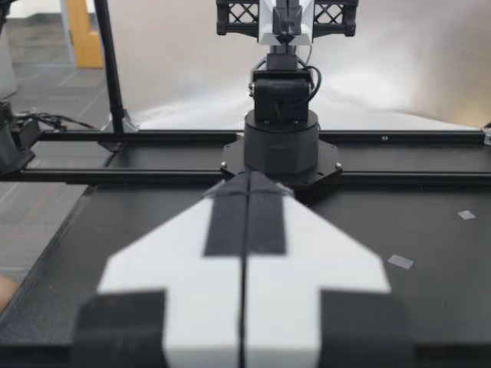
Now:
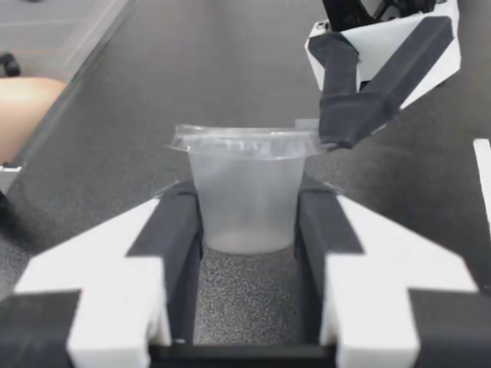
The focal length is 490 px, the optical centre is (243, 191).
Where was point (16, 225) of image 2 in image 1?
out of view
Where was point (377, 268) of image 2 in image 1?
on the gripper
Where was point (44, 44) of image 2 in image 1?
out of view
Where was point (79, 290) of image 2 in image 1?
on the gripper
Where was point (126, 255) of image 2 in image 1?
on the gripper
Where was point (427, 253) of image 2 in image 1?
on the gripper
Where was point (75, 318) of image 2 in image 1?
on the gripper
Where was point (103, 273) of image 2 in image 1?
on the gripper
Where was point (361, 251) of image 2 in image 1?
on the gripper
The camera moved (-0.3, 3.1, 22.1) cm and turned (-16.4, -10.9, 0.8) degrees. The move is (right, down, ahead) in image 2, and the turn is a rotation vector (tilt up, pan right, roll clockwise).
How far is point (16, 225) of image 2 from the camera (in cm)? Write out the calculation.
Same point in image 1: out of view, so can't triangulate
Depth ≈ 30.8 cm
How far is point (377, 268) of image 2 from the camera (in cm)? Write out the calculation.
Same point in image 1: it moves with the camera, so can't triangulate
Depth ≈ 6.8 cm
